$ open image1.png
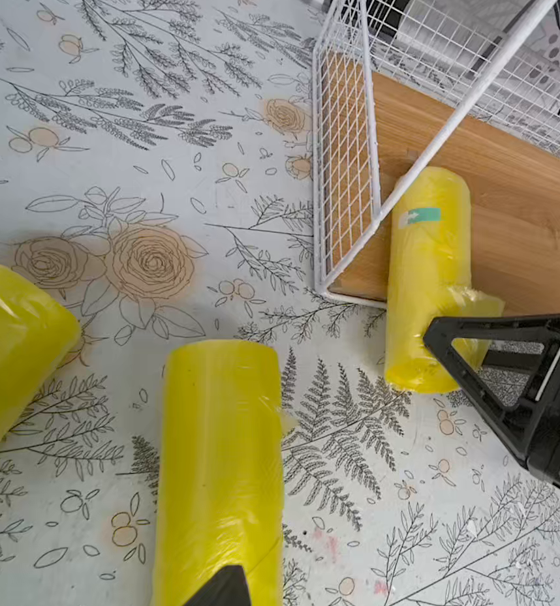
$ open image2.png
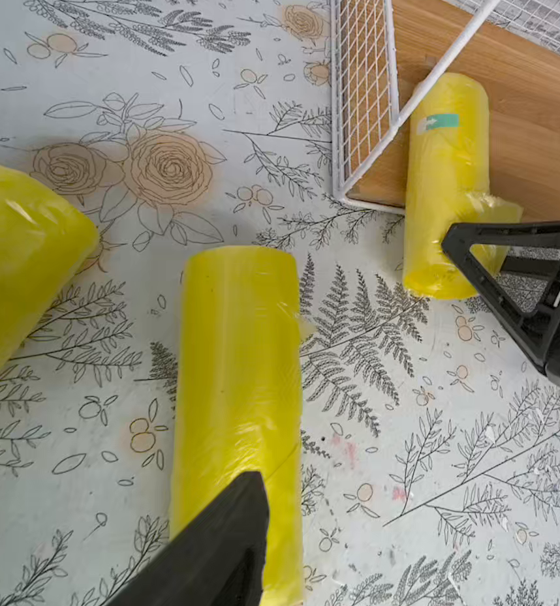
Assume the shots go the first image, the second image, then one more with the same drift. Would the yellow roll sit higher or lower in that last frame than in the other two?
higher
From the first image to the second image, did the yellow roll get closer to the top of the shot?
yes
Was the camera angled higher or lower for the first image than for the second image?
higher
